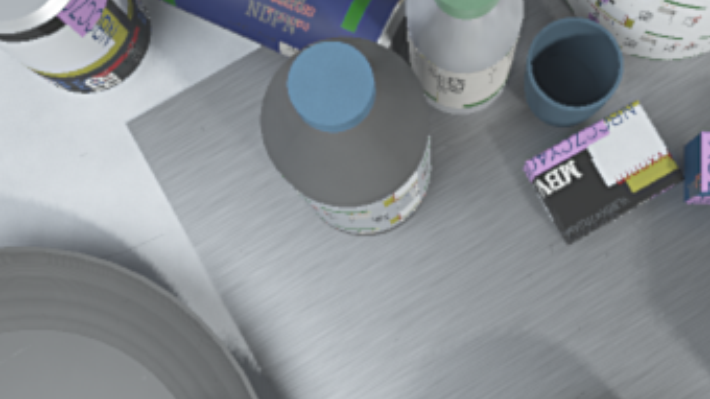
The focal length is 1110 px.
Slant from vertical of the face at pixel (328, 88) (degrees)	90
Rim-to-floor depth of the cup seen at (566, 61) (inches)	2.1
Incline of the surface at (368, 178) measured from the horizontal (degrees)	62
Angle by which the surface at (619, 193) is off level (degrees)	0
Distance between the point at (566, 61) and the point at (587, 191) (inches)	3.0
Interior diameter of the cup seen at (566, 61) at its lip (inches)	1.7
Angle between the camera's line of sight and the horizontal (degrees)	81
